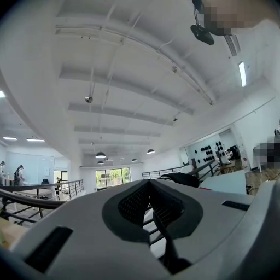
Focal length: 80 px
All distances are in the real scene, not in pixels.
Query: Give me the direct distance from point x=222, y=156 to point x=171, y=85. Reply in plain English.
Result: Straight-line distance, point x=222, y=156 to point x=171, y=85: 513 cm.
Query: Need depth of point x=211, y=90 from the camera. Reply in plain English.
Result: The distance from the camera to point x=211, y=90 is 226 cm.
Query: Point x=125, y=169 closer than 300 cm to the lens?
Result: No
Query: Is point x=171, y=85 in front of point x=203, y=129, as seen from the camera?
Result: Yes
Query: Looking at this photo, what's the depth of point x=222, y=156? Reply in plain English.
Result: The camera sees point x=222, y=156 at a depth of 370 cm.
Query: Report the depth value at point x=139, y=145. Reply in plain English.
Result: From the lens, point x=139, y=145 is about 700 cm away.
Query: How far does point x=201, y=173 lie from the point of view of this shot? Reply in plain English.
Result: From the viewpoint of this photo, point x=201, y=173 is 465 cm away.
